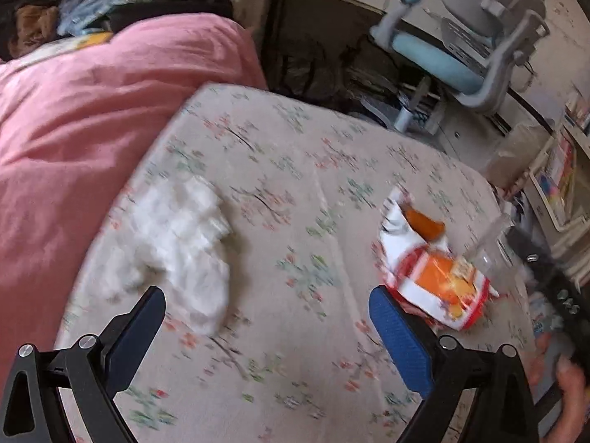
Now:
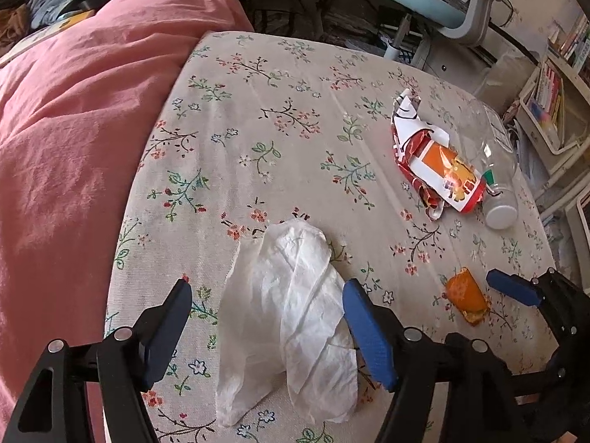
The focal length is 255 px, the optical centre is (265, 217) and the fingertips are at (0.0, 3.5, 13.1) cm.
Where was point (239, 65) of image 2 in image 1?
[224, 129]
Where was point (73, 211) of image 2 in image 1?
[35, 264]
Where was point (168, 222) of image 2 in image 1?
[111, 303]
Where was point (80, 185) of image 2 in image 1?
[44, 241]
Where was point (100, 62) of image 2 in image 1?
[87, 107]
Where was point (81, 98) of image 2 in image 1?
[61, 146]
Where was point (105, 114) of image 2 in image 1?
[77, 170]
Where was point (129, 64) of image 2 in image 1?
[115, 113]
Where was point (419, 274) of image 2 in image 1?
[360, 391]
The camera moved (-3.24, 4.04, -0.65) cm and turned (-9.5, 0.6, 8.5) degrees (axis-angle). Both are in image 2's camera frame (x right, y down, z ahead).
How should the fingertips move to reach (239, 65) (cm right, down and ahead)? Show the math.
In image 1: (224, 129)
Lens distortion: large, but it mostly cancels out here
Without the rotation = (224, 129) rotated by (9.5, -0.6, -8.5) degrees = (201, 86)
Parallax in x = 201 - 239 = -38 px
Pixels from centre = 201 - 265 = -64 px
Depth = (focal length * move right - pixels from centre * move ahead) / parallax = (255 * (-3.24) - (-64) * (-0.65)) / (-38) = (-826.2 - 41.6) / (-38) = -867.8 / (-38) = 22.8 cm
Right of the camera ≈ -2.6 cm
Down from the camera ≈ -15.6 cm
From the fingertips = (right, down, depth) - fingertips = (-2.6, -15.6, 22.8) - (0.0, 3.5, 13.1) = (-2.6, -19.1, 9.7) cm
Is that point where the fingertips would close? no
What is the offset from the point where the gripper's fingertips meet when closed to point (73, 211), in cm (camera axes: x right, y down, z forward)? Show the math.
In image 1: (35, 264)
Lens distortion: too large to triangulate
Estimated depth ≈ 12.9 cm
Right of the camera ≈ -12.3 cm
Down from the camera ≈ -0.4 cm
From the fingertips = (right, down, depth) - fingertips = (-12.3, -0.4, 12.9) - (0.0, 3.5, 13.1) = (-12.3, -3.9, -0.2) cm
Is that point where the fingertips would close? no
